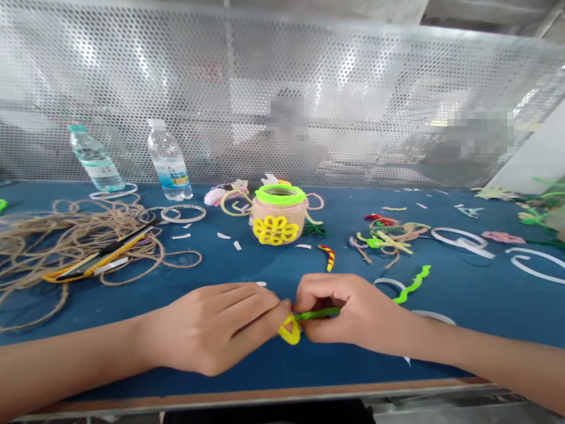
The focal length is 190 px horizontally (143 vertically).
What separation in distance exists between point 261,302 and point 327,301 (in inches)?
3.48

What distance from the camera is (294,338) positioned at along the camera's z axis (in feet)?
0.460

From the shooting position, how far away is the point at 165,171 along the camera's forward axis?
0.429 m

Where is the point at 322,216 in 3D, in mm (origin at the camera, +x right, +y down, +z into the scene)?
(97, 15, 454)

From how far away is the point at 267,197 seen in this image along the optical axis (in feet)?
0.903

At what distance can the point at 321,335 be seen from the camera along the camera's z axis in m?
0.145

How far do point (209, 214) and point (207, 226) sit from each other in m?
0.058

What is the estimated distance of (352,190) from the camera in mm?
667

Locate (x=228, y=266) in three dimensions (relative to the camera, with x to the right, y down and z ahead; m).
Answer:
(-0.081, 0.109, 0.277)

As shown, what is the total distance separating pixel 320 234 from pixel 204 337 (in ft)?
0.949

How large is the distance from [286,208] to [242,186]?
1.046 ft

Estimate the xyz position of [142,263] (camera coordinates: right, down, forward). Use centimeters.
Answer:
(-20.6, 9.9, 26.6)

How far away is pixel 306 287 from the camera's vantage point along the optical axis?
17.1 centimetres

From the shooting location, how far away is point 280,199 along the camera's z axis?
0.271 metres

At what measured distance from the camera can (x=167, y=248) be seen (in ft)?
1.009

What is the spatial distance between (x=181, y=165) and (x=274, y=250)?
352 mm

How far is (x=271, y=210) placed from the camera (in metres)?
0.275

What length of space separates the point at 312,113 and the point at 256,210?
1103mm
